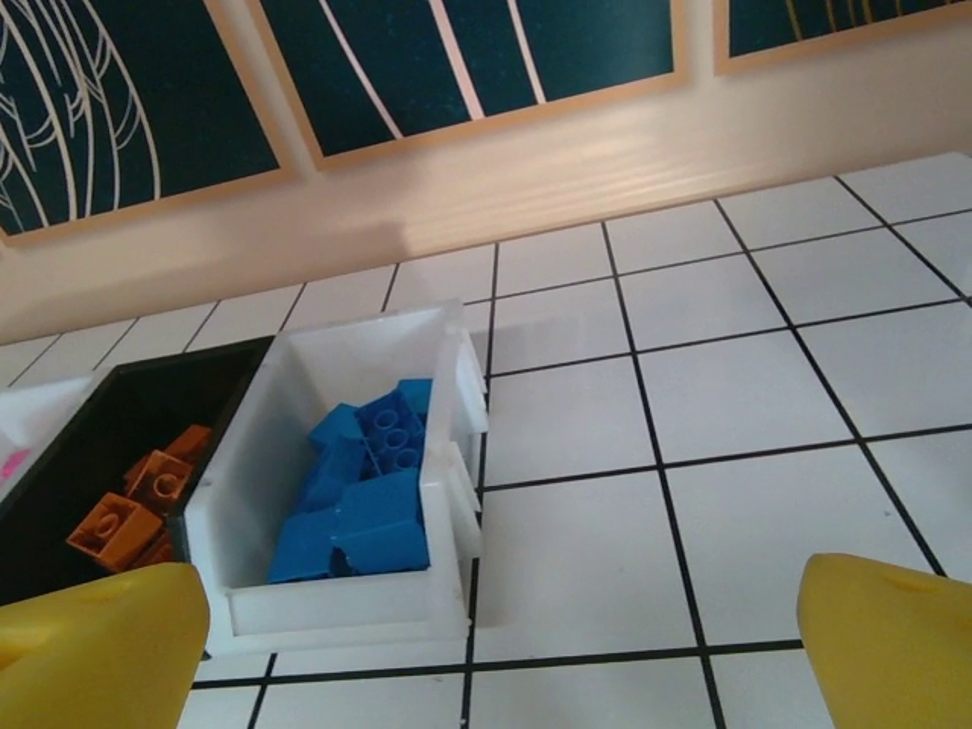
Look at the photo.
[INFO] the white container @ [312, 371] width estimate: 12.5 centimeters
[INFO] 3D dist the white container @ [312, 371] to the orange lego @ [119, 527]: 13.5 centimeters
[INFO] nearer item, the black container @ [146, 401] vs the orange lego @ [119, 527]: the orange lego
